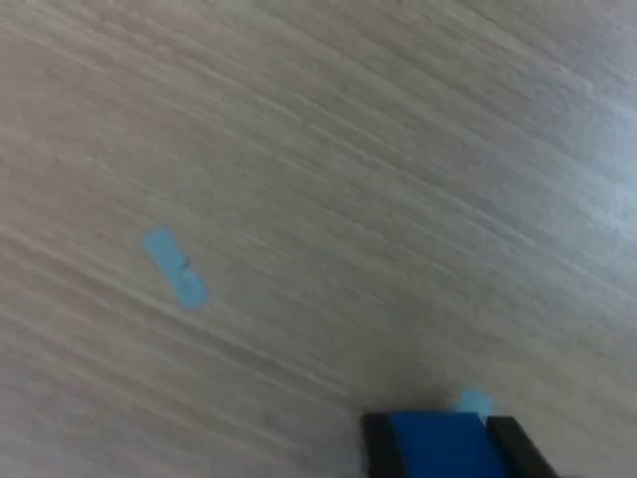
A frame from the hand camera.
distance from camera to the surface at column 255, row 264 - 0.162 m
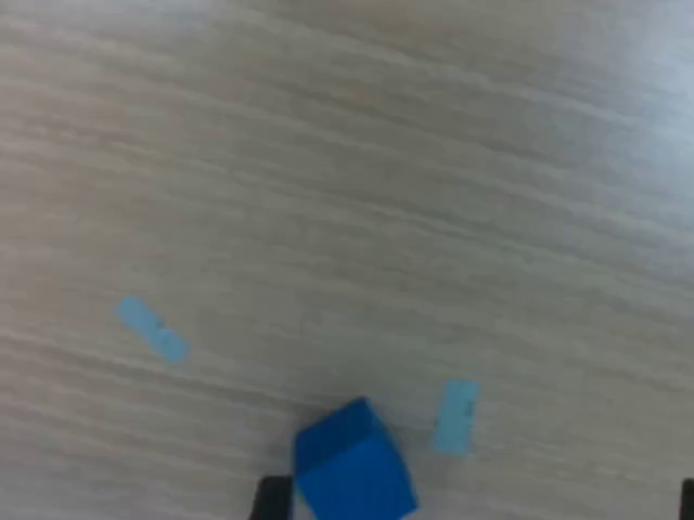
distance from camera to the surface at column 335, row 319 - 0.193 m
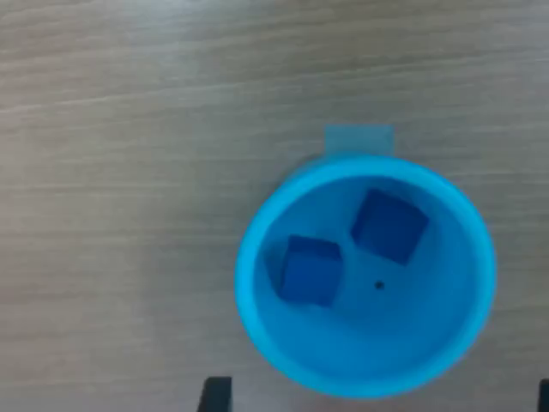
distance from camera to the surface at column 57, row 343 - 0.294 m
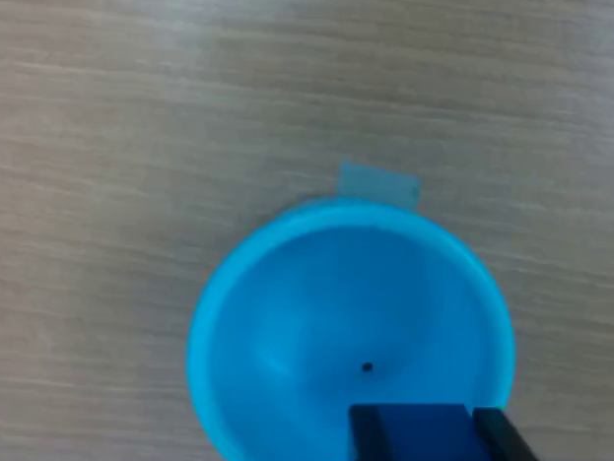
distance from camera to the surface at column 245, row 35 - 0.234 m
